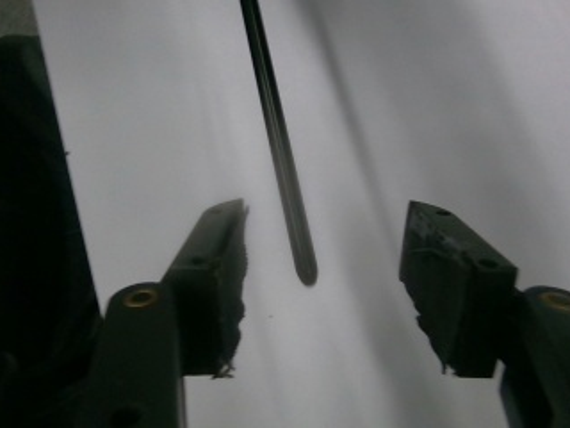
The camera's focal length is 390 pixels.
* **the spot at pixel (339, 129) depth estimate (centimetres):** 20.4
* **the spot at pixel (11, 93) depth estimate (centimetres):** 26.8
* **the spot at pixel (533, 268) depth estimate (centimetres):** 17.4
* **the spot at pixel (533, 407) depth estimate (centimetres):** 6.1
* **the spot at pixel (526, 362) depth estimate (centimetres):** 6.5
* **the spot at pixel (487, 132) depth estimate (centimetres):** 19.0
